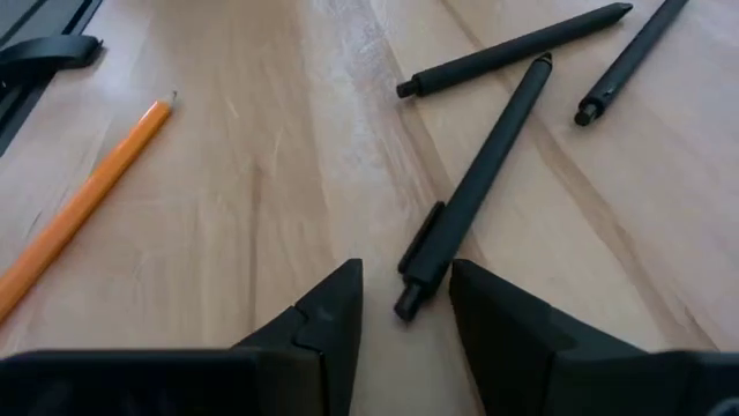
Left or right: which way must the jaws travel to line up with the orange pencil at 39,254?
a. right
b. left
b
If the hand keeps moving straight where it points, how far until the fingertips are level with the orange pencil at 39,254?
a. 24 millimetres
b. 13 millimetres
b
